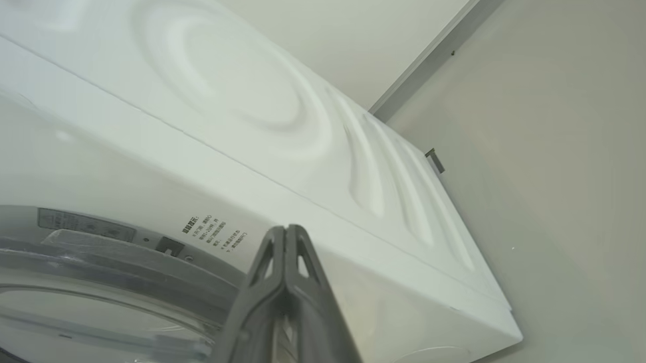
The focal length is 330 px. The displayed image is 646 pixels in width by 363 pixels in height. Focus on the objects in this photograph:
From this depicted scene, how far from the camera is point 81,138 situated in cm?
18.3

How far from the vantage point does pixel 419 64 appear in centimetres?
86.6

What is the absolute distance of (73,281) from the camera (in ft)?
0.627

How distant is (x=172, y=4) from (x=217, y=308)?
33.4 cm

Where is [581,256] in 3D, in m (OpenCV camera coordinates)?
(0.337, 0.099, 0.457)

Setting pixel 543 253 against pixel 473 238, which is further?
pixel 473 238

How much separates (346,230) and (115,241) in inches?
7.55

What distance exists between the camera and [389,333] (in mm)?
380

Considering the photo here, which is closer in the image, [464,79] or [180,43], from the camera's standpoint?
[180,43]

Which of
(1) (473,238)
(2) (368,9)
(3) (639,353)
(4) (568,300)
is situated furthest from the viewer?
(2) (368,9)

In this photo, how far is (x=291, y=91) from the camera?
0.445m

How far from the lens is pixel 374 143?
540 millimetres

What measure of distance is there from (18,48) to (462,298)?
455 mm

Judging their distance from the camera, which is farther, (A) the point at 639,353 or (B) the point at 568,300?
(B) the point at 568,300

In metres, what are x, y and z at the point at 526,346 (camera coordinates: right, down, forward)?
(0.268, 0.218, 0.450)

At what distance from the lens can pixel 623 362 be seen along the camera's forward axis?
1.218ft

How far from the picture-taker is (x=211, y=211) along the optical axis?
23.1 cm

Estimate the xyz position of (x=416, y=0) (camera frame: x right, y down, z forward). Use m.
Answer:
(0.206, -0.402, 0.769)

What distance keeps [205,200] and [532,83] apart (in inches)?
26.05

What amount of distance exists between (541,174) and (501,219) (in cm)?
9.2

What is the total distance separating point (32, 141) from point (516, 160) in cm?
65.5

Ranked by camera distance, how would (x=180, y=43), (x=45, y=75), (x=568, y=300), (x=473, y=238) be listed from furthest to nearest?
(x=473, y=238) → (x=568, y=300) → (x=180, y=43) → (x=45, y=75)

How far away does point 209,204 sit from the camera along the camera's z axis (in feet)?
0.741
